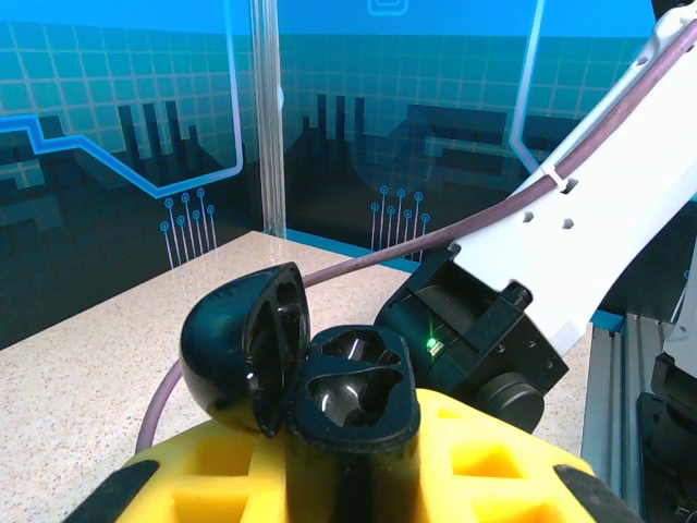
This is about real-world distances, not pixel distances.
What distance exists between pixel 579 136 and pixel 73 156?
65.5 cm

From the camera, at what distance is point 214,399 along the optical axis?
0.063m

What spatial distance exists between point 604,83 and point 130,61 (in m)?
0.706

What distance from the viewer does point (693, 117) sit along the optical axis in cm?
17.8

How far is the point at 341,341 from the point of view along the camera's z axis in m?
0.088

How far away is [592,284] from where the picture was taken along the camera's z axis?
19.3 cm

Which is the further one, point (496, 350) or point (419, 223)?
point (419, 223)

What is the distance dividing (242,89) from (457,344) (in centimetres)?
80.9

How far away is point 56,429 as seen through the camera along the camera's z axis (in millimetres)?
459

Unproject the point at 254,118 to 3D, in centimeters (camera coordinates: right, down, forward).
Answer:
(-19.9, -30.1, 89.2)

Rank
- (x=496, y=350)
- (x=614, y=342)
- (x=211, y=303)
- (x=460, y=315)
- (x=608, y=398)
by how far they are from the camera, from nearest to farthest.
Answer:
(x=211, y=303) → (x=496, y=350) → (x=460, y=315) → (x=608, y=398) → (x=614, y=342)

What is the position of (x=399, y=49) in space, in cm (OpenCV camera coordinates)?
(8.8, -36.7, 73.2)

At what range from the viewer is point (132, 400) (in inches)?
19.69

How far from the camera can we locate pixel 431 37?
0.698m

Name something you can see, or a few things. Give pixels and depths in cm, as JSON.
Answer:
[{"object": "open case", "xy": [349, 398], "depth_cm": 7.5}]

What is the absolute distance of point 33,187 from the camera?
1.866 feet

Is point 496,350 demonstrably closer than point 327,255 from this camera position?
Yes

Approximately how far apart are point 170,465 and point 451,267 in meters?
0.171
